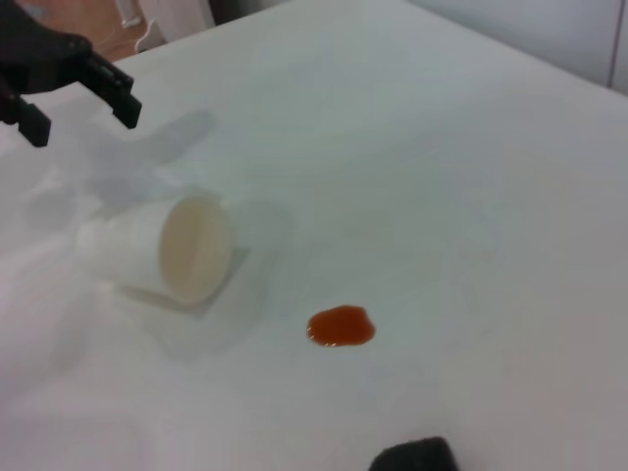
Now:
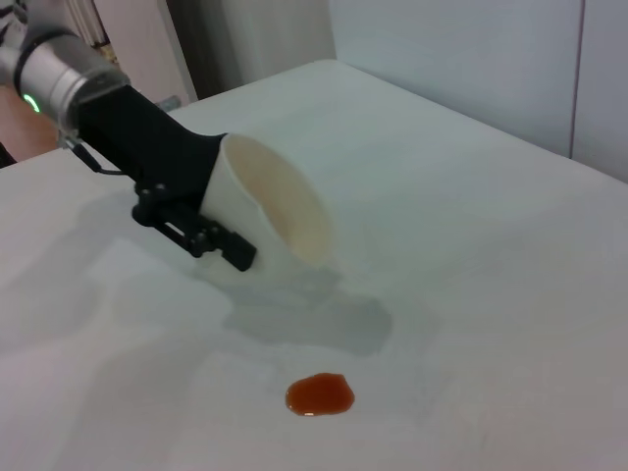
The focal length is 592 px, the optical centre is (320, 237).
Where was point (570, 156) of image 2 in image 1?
[608, 85]
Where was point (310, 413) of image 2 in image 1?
[331, 344]
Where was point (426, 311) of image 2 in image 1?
[450, 245]
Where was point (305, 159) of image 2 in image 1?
[327, 88]
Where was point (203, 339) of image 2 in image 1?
[224, 269]
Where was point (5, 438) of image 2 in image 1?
[30, 362]
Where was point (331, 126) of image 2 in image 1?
[354, 53]
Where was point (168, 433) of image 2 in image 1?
[190, 359]
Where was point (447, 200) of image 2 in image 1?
[476, 132]
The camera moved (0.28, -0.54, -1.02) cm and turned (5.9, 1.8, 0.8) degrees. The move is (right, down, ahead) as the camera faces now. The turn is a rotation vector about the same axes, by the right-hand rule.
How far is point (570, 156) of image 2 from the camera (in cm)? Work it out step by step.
In image 1: (608, 85)
Lens distortion: small
Without the rotation = (608, 85) rotated by (-5.9, -1.8, -0.8) degrees = (578, 147)
Parallax in y = 147 - 156 = -9 px, too small to triangulate
Depth ≈ 56.9 cm
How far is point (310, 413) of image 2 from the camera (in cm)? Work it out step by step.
In image 1: (331, 344)
Lens distortion: small
Without the rotation = (331, 344) rotated by (-5.9, -1.8, -0.8) degrees = (314, 408)
Parallax in y = 408 - 413 = -5 px, too small to triangulate
Depth ≈ 36.3 cm
